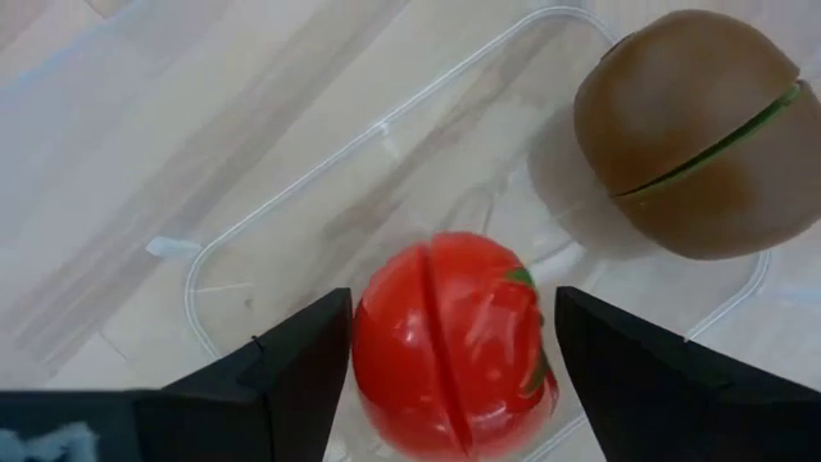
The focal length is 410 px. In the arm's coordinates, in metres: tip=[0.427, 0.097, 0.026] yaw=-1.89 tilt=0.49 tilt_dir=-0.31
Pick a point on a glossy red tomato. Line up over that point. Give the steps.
Glossy red tomato: at (457, 347)
Spot straight below the gripper: (453, 302)
Error right in the picture ≈ -0.002 m
Error up in the picture ≈ -0.008 m
Picture right, in the arm's axes = (cos(yaw), sin(yaw)) = (cos(-1.89), sin(-1.89)) = (-0.314, -0.949)
Picture up, in the arm's axes = (-sin(yaw), cos(yaw)) = (0.949, -0.314)
Move = error right × picture right + error up × picture up = -0.002 × (-0.314, -0.949) + (-0.008) × (0.949, -0.314) = (-0.007, 0.004) m
Goal = tip + move = (0.427, 0.097) + (-0.007, 0.004) = (0.420, 0.101) m
Length of the move = √((-0.007)² + 0.004²) = 0.008 m
Already lined up (within 0.02 m)? 0.008 < 0.02, so yes
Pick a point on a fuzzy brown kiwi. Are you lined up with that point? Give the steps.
Fuzzy brown kiwi: at (688, 128)
Spot straight below the gripper: (453, 302)
Error right in the picture ≈ 0.054 m
Error up in the picture ≈ 0.041 m
Picture right, in the arm's axes = (cos(yaw), sin(yaw)) = (cos(-1.89), sin(-1.89)) = (-0.314, -0.949)
Picture up, in the arm's axes = (-sin(yaw), cos(yaw)) = (0.949, -0.314)
Move = error right × picture right + error up × picture up = 0.054 × (-0.314, -0.949) + 0.041 × (0.949, -0.314) = (0.022, -0.064) m
Goal = tip + move = (0.427, 0.097) + (0.022, -0.064) = (0.449, 0.033) m
Length of the move = √(0.022² + (-0.064)²) = 0.068 m
Lined up (within 0.02 m)? 0.068 ≥ 0.02, so no
